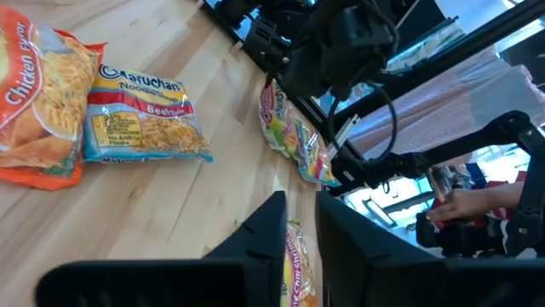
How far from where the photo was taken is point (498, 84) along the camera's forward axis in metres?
2.436

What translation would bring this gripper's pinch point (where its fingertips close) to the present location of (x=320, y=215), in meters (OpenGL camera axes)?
(0.005, -0.001, 0.017)

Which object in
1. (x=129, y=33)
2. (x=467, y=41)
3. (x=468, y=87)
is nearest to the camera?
(x=129, y=33)

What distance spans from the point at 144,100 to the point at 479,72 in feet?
10.844

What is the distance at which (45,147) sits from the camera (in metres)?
0.212

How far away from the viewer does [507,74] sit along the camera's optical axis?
7.973 ft

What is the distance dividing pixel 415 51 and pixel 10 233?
184.97 inches

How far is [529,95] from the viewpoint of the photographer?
2.206 m

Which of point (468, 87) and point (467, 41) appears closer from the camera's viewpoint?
point (467, 41)

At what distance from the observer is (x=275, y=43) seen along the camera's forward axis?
40.0cm

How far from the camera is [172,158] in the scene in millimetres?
305

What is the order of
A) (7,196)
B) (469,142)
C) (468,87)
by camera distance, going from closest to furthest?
(7,196) → (469,142) → (468,87)

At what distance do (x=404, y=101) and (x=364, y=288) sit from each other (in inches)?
136.53

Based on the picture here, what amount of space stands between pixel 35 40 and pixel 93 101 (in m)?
0.061

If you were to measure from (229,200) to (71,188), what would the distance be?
0.601ft

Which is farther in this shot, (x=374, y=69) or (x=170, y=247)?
(x=374, y=69)

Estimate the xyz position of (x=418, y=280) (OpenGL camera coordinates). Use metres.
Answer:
(0.022, -0.019, -0.042)

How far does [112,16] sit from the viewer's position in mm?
357

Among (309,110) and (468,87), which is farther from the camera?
(468,87)

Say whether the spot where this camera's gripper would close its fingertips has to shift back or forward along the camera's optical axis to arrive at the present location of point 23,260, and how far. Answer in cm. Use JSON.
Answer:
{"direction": "forward", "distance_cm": 8.1}

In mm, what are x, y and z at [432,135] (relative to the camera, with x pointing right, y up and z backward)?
(1486, 199, -2591)

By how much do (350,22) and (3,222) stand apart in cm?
34.8

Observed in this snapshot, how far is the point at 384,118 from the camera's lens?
10.131ft

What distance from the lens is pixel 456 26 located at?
3.729m

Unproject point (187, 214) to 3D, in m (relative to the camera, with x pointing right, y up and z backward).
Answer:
(-0.099, -0.066, -0.313)

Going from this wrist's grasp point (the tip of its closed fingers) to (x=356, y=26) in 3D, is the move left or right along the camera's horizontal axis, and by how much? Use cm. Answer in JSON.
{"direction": "right", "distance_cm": 7.7}

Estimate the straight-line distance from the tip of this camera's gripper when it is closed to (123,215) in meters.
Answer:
0.215
